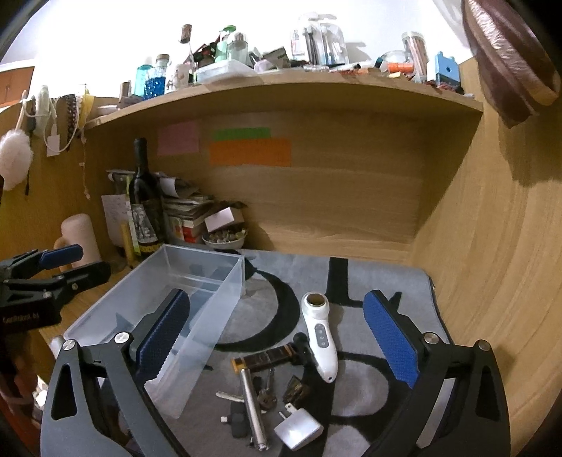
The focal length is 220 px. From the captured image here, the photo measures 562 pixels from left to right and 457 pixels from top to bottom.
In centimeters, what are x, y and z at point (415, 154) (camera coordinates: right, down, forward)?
(31.5, -17.8, 39.4)

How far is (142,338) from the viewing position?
0.063 meters

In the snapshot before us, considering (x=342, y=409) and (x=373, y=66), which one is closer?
(x=342, y=409)

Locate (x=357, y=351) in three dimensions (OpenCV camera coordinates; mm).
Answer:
(113, 162, 255)

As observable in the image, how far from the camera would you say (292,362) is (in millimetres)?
243

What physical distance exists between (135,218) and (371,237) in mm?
539

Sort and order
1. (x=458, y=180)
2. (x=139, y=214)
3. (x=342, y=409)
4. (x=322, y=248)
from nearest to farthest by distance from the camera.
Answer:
(x=342, y=409), (x=458, y=180), (x=139, y=214), (x=322, y=248)

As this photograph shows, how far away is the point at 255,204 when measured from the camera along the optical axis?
1.755 feet

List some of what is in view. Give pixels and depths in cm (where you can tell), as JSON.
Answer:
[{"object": "brown bar", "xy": [266, 360], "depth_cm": 23.8}, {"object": "clear plastic bin", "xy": [206, 327]}, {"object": "grey mat", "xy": [369, 277], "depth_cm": 40.5}, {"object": "wooden side wall", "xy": [492, 264]}, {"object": "silver metal tube", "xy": [254, 409], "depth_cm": 16.9}, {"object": "white plug adapter", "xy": [299, 430]}]

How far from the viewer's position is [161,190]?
427mm

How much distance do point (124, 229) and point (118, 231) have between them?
0.057 metres

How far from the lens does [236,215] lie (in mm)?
506

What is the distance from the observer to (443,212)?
0.320m

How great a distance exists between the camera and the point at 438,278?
0.317 m

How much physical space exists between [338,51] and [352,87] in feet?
0.714

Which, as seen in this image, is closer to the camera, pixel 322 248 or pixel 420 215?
pixel 420 215

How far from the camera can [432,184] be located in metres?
0.365

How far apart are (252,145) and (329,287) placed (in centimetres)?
35.7
